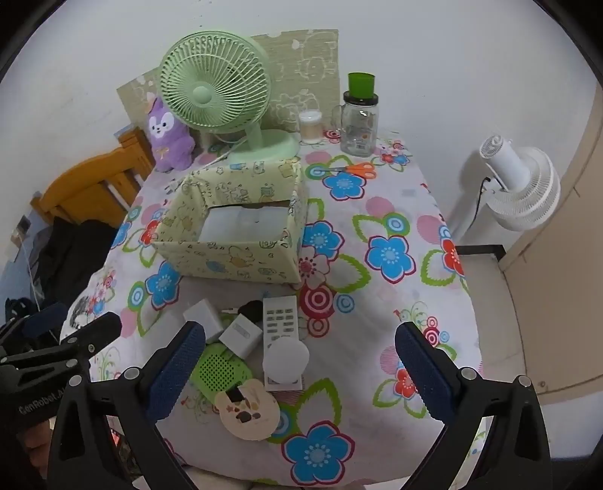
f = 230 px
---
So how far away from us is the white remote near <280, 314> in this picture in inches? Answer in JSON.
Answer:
{"estimate_in": 11.2}
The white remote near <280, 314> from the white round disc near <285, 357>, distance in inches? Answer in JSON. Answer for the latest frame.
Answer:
{"estimate_in": 2.4}
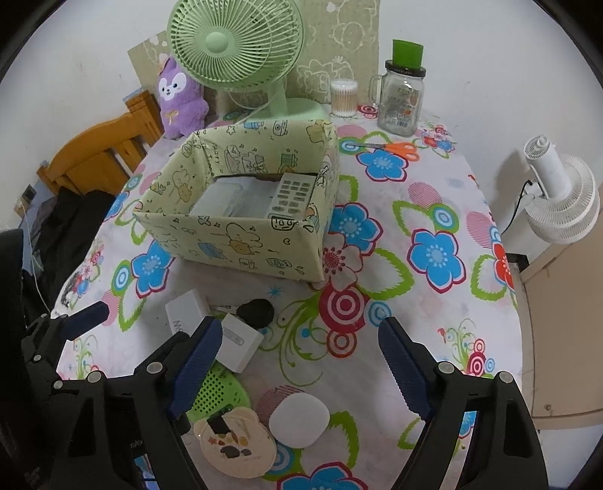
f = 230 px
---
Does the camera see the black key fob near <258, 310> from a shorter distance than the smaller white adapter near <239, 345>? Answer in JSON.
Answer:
{"estimate": false}
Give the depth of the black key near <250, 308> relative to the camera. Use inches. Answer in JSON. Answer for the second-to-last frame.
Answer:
{"estimate_in": 12.2}
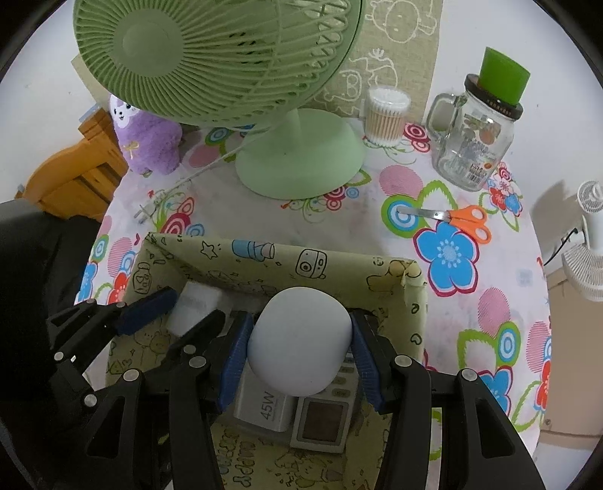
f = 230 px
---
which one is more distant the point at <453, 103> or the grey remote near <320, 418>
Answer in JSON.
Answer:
{"estimate": "point at <453, 103>"}
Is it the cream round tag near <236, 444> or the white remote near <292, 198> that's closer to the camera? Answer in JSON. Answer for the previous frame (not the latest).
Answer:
{"estimate": "cream round tag"}
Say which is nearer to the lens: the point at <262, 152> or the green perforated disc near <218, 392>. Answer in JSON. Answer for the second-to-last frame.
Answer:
{"estimate": "green perforated disc near <218, 392>"}
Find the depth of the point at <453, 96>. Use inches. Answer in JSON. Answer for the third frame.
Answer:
{"estimate_in": 6.7}
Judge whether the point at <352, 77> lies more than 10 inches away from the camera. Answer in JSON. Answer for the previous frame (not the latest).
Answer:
{"estimate": true}
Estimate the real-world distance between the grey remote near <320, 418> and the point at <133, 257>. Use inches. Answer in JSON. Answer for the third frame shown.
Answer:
{"estimate_in": 11.8}
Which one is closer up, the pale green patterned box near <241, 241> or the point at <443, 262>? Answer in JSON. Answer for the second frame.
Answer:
{"estimate": "pale green patterned box near <241, 241>"}
